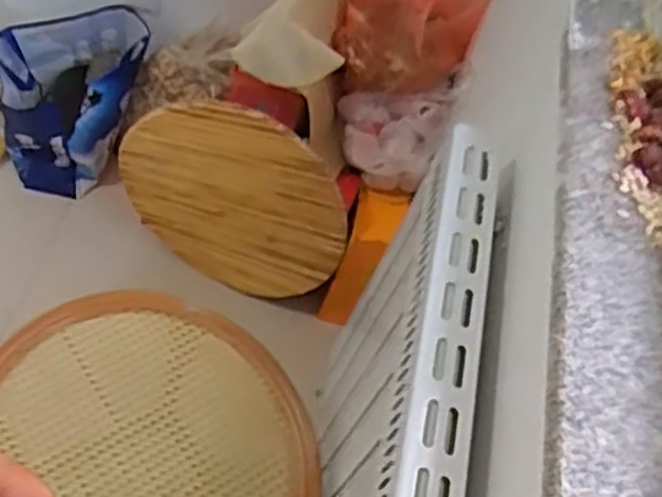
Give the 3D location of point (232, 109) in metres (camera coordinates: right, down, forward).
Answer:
(-0.176, -0.246, 1.344)

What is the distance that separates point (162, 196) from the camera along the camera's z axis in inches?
60.92

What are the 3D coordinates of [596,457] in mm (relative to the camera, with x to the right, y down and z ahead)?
(191, 156, 637)

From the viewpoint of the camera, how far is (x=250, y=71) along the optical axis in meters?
1.428

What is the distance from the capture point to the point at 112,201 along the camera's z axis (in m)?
1.727

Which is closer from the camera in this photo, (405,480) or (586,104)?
(405,480)

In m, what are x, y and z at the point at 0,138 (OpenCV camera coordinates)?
(-0.756, -0.255, 1.642)

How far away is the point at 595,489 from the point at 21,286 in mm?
1403

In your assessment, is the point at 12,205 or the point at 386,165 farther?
the point at 12,205

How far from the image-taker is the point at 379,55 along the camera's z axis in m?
1.545

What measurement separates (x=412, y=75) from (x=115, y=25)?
693 mm

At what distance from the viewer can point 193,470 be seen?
96.7 cm

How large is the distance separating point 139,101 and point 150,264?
373 mm

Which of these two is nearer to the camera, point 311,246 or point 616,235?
point 616,235

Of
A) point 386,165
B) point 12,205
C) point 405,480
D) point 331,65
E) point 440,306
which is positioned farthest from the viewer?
point 12,205

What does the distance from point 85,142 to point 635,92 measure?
1115 millimetres

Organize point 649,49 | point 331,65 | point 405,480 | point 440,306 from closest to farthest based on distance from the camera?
1. point 405,480
2. point 440,306
3. point 649,49
4. point 331,65

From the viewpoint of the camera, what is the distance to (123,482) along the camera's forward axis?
935 mm

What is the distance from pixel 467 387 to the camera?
0.789 m

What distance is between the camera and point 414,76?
5.000 ft

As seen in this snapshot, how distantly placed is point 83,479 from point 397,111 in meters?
0.924

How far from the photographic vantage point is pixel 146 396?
996mm

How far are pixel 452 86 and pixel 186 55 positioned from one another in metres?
0.567
